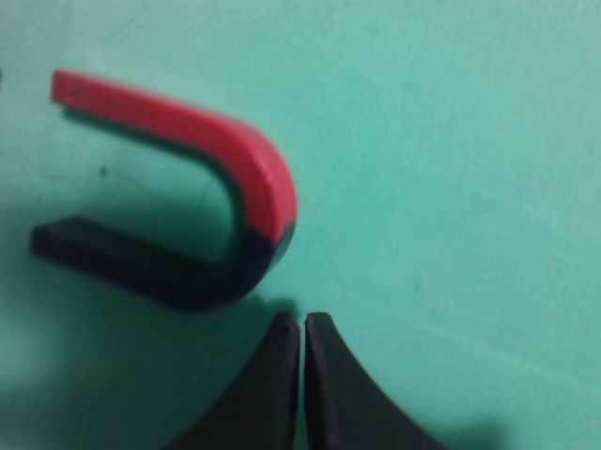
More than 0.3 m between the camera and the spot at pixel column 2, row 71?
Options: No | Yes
No
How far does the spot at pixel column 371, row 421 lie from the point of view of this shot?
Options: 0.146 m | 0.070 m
0.070 m
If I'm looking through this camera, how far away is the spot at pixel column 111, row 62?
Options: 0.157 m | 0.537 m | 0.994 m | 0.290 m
0.157 m
